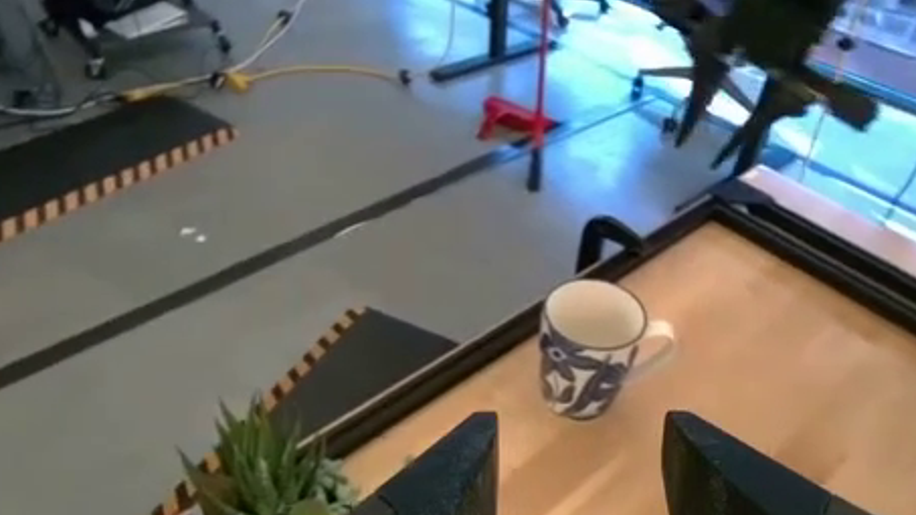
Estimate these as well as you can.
| the mug at pixel (x=595, y=326) depth (from camera) (metres) | 0.547 |
| the mug at pixel (x=595, y=326) left/right from fingers (metres; positive means right) | 0.053 |
